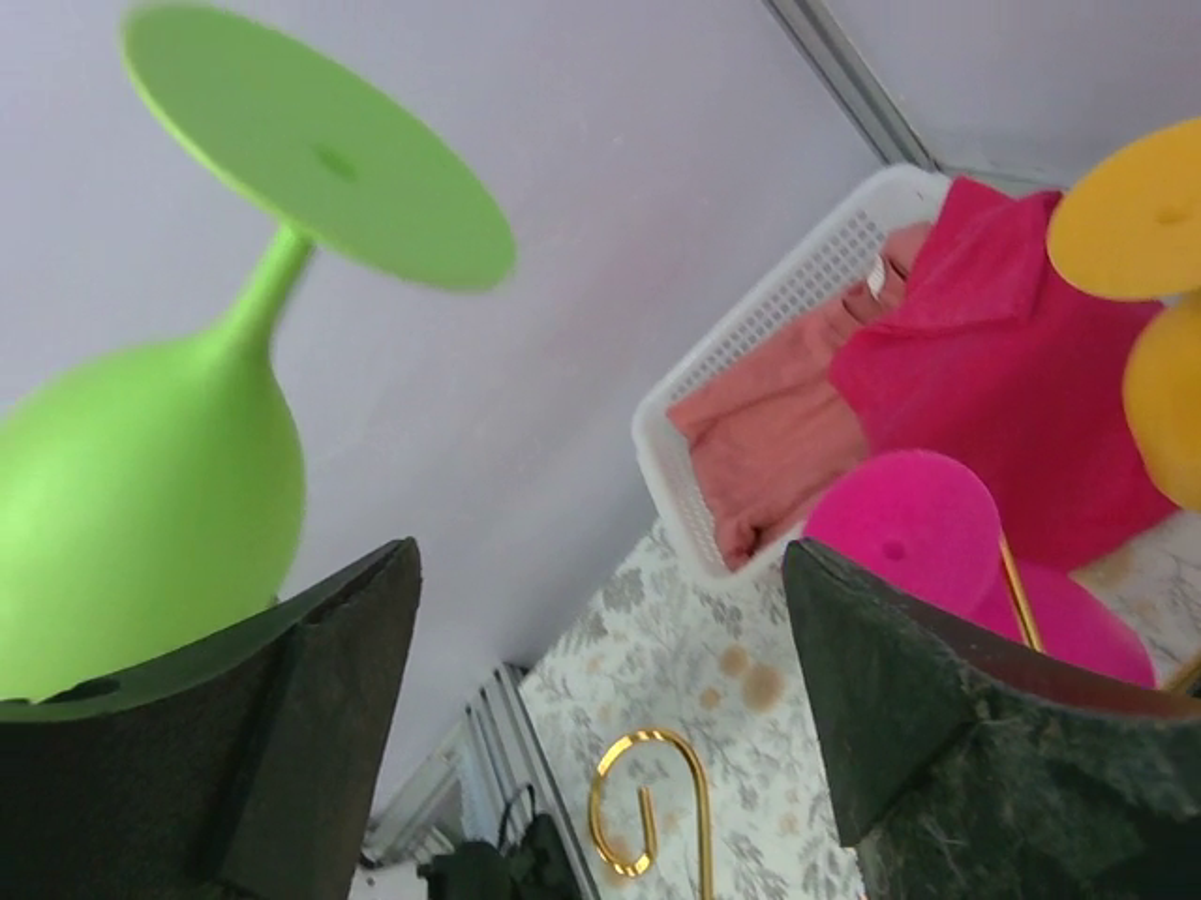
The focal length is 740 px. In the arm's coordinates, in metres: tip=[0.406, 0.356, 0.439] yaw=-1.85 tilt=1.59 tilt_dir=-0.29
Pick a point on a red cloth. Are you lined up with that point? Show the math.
Red cloth: at (995, 366)
Spot straight below the gripper: (1180, 886)
Offset right in the picture ≈ 0.047 m, ignoring height (the point only appears left of the landing spot because of the viewpoint)
Offset up in the picture ≈ 0.265 m
Picture right, in the arm's axes = (cos(yaw), sin(yaw)) = (cos(-1.85), sin(-1.85)) = (-0.276, -0.961)
Picture up, in the arm's axes = (-sin(yaw), cos(yaw)) = (0.961, -0.276)
Move = offset right × picture right + offset up × picture up = 0.047 × (-0.276, -0.961) + 0.265 × (0.961, -0.276) = (0.242, -0.118) m
Target = tip + move = (0.406, 0.356) + (0.242, -0.118) = (0.648, 0.238) m
Distance to move = √(0.242² + (-0.118)²) = 0.269 m
Lined up (within 0.02 m)? 0.269 ≥ 0.02, so no
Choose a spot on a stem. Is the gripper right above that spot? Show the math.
Stem: at (248, 327)
Spot straight below the gripper: (1180, 886)
Offset right in the picture ≈ -0.033 m
Offset up in the picture ≈ 0.035 m
Picture right, in the arm's axes = (cos(yaw), sin(yaw)) = (cos(-1.85), sin(-1.85)) = (-0.276, -0.961)
Picture up, in the arm's axes = (-sin(yaw), cos(yaw)) = (0.961, -0.276)
Move = offset right × picture right + offset up × picture up = -0.033 × (-0.276, -0.961) + 0.035 × (0.961, -0.276) = (0.043, 0.022) m
Target = tip + move = (0.406, 0.356) + (0.043, 0.022) = (0.449, 0.378) m
Distance to move = √(0.043² + 0.022²) = 0.048 m
Lined up (within 0.02 m)? 0.048 ≥ 0.02, so no
